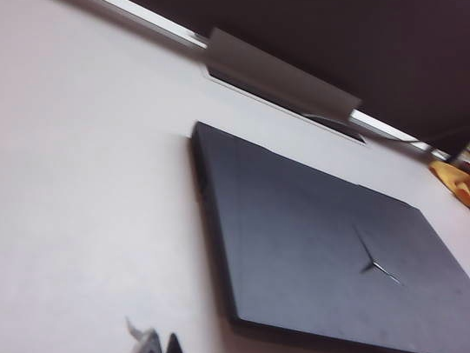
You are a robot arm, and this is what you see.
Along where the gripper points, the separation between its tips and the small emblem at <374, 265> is 250 mm.
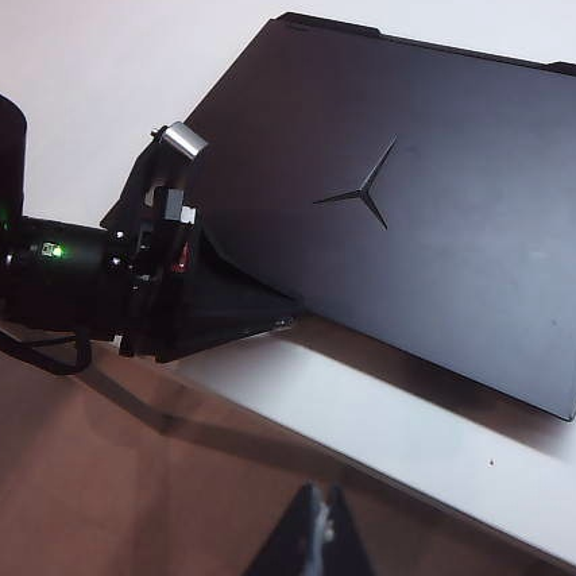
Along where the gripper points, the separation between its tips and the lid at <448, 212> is 300 mm.
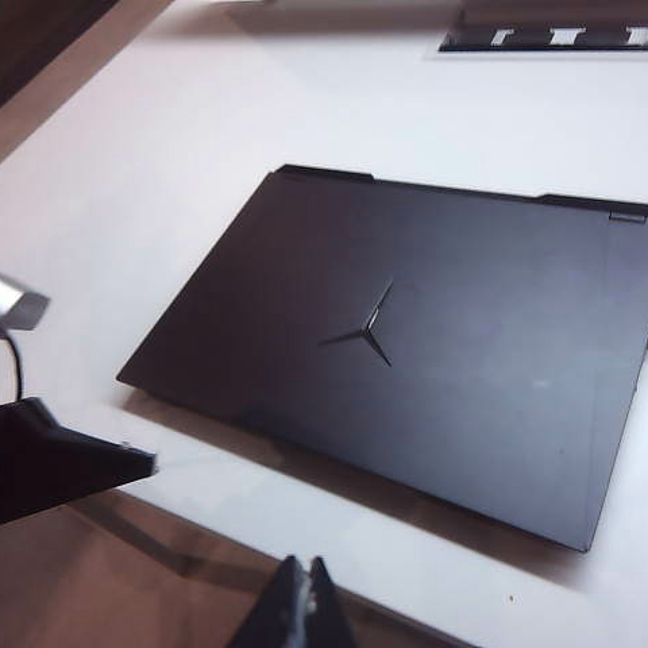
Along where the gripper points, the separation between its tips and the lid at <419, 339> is 297 mm.
